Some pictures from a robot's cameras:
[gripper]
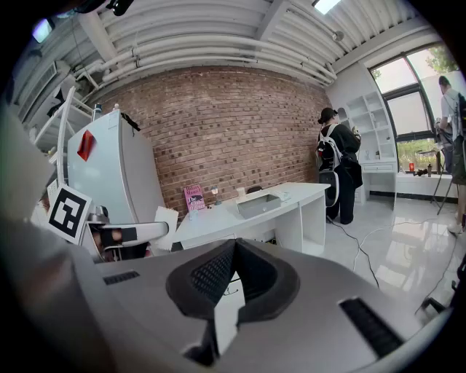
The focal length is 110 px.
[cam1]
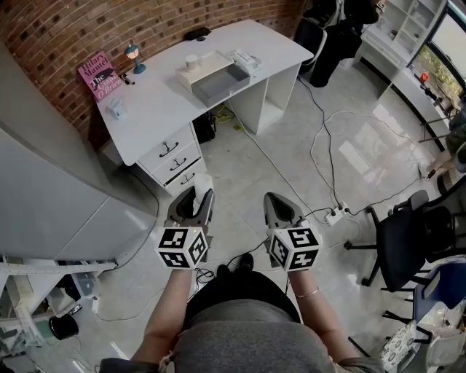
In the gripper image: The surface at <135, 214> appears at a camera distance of 0.439 m.
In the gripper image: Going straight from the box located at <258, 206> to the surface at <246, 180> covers 0.652 m.
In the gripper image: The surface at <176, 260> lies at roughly 0.062 m from the camera.
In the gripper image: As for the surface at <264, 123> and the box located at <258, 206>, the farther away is the surface at <264, 123>.
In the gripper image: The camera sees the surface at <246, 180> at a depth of 1.223 m.
